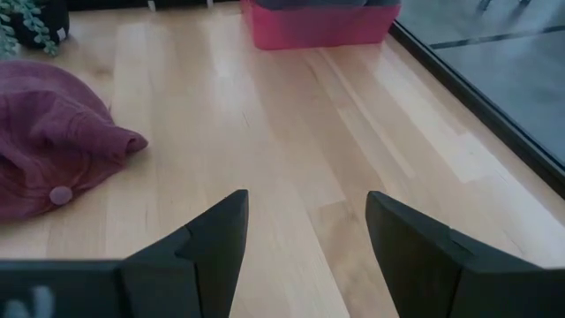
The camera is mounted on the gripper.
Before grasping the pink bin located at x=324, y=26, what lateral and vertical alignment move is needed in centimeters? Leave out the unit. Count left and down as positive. -5.7, -9.5
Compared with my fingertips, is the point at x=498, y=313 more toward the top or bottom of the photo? bottom
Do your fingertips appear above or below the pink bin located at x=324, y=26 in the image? below
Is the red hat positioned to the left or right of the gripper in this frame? left
